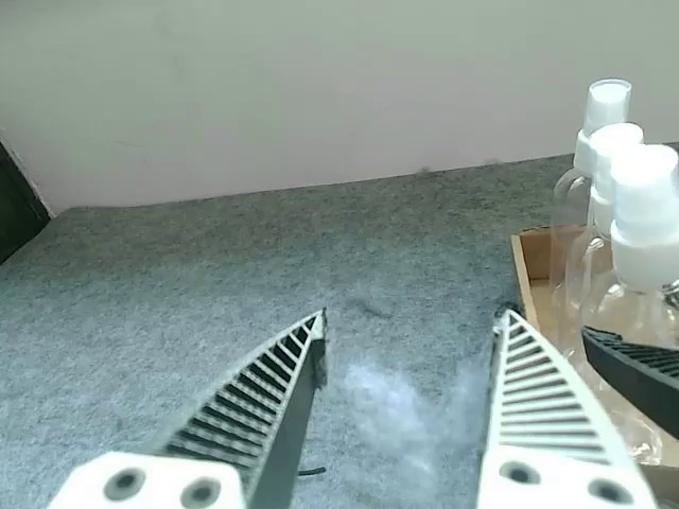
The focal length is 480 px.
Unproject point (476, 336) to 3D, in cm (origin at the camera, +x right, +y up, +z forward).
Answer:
(8.7, -5.2, 30.3)

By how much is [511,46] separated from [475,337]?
247 mm

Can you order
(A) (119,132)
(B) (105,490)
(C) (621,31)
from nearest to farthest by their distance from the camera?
(B) (105,490) → (C) (621,31) → (A) (119,132)

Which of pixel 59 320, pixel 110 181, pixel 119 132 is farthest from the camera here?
pixel 110 181

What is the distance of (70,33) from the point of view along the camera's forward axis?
1.440 ft

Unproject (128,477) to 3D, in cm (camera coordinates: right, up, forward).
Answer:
(-3.3, -3.6, 7.7)

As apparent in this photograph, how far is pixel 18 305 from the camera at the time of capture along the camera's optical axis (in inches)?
17.53

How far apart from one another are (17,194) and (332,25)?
0.401 metres

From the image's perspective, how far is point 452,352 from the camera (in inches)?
11.72

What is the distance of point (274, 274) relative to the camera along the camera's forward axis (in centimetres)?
39.9

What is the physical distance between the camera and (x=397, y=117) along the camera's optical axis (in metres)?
0.445

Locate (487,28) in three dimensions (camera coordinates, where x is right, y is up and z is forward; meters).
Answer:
(0.120, 0.183, 0.388)

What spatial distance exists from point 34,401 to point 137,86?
293mm

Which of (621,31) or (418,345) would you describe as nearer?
(418,345)

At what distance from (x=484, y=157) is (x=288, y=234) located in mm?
200

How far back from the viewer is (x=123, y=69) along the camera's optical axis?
454 millimetres

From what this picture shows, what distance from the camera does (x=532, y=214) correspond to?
0.386 meters

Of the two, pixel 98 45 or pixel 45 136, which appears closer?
pixel 98 45

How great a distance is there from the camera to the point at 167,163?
514 mm

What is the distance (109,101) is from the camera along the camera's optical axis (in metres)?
0.477

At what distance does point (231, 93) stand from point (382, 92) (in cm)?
14.2

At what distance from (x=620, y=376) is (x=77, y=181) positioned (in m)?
0.567
